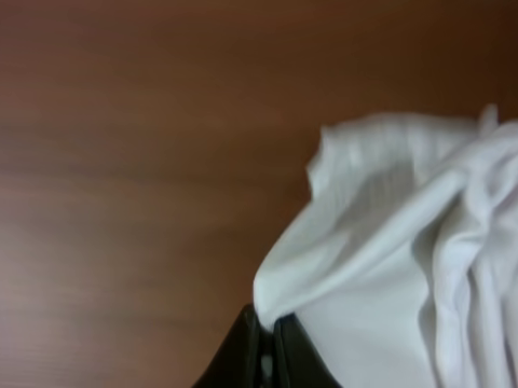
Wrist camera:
For the fingers to line up with the white garment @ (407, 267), the hand should shift 8.5 centimeters to the right.
To be level with the white garment, the gripper must still advance 11.3 centimeters.
